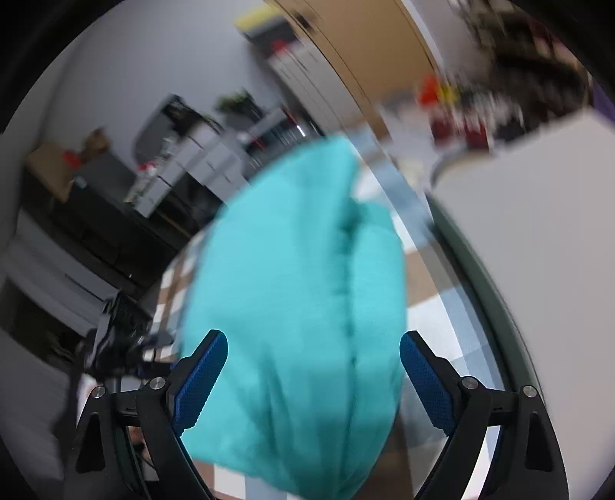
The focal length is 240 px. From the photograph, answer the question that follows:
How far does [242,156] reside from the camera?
1.36 metres

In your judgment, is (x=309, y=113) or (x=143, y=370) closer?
(x=143, y=370)

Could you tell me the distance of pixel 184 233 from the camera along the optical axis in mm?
1827

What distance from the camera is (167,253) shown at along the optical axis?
1812mm

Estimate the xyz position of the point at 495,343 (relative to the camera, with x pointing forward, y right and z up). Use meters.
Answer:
(0.140, 0.144, -0.061)

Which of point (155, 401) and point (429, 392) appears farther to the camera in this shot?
point (429, 392)

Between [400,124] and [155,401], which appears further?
[400,124]

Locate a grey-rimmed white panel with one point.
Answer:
[538,269]

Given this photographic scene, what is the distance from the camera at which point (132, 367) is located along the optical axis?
21.0cm

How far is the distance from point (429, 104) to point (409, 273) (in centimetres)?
147.6

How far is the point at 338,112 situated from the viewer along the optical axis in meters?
1.17

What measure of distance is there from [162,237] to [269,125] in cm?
131.2

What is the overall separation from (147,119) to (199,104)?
1.657 ft

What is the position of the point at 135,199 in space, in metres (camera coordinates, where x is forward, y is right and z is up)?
(1.386, -1.364, 0.519)

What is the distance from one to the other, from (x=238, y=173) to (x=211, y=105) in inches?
26.47

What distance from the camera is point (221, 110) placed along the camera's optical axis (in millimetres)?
1332

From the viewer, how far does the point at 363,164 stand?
379 millimetres

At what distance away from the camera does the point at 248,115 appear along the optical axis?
1.36 metres
